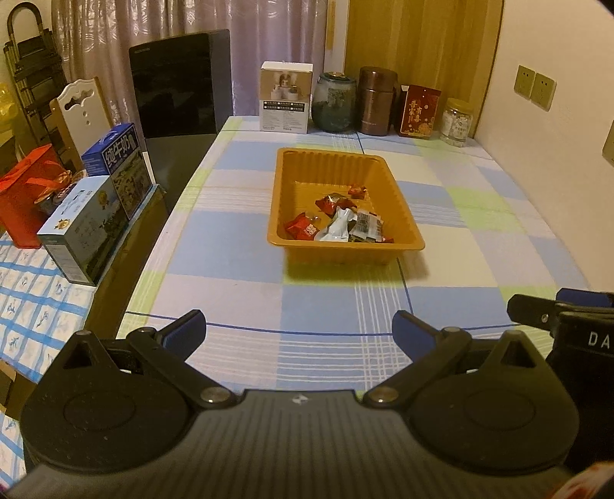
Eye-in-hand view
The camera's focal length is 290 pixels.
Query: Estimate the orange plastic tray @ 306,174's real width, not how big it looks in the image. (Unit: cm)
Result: 21.3 cm
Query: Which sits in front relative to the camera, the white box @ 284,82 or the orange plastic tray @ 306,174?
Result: The orange plastic tray
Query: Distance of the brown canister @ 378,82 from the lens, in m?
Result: 0.673 m
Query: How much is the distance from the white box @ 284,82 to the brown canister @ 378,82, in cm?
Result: 25.7 cm
